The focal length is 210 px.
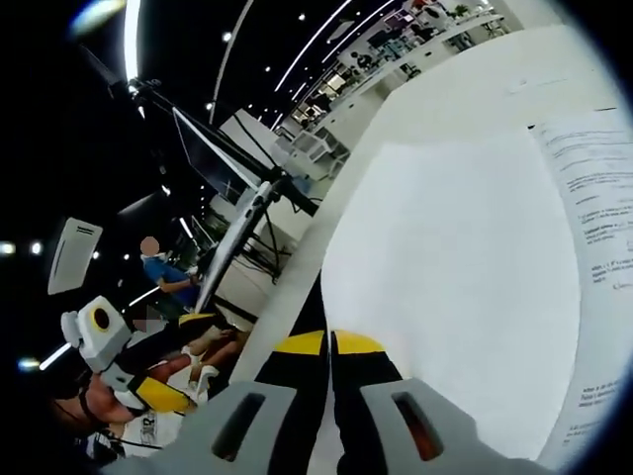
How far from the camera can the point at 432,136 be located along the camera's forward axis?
0.886ft

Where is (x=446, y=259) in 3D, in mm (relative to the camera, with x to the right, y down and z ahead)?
(95, 14, 143)

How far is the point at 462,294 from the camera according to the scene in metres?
0.117

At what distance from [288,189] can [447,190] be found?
1.301 feet

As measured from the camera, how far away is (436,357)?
105 millimetres

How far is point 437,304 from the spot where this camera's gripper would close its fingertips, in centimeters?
7.8

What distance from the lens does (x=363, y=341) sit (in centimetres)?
9.9

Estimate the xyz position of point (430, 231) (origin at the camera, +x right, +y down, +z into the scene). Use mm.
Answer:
(96, -10, 173)

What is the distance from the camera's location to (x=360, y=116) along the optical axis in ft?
6.870

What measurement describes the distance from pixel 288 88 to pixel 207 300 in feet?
18.673

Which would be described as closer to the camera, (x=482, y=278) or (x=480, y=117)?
(x=482, y=278)

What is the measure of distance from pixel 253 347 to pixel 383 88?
3120 millimetres

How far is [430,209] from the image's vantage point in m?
0.188

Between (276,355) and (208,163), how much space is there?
44.4 cm

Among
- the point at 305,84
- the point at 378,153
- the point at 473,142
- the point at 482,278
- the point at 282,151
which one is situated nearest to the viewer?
the point at 482,278

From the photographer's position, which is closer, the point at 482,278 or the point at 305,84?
the point at 482,278

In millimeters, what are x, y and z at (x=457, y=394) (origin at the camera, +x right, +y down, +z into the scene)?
(75, 86, 76)

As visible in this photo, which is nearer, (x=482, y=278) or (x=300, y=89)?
(x=482, y=278)

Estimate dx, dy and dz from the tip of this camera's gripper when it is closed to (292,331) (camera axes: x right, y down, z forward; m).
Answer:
(-0.048, 0.058, 0.139)

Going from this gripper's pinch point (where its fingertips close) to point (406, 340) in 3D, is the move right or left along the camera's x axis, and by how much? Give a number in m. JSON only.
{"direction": "right", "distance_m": 0.054}

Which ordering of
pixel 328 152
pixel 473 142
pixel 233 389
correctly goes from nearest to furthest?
pixel 233 389 < pixel 473 142 < pixel 328 152

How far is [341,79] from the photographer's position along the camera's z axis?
4117 millimetres

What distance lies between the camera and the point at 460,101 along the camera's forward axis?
255 mm

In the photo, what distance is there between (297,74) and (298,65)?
0.866ft

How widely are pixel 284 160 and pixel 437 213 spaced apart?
3.894 metres

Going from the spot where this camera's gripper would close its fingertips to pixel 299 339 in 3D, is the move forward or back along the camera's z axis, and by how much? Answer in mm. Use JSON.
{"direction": "back", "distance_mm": 25}

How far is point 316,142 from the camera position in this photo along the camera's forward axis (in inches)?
110.99
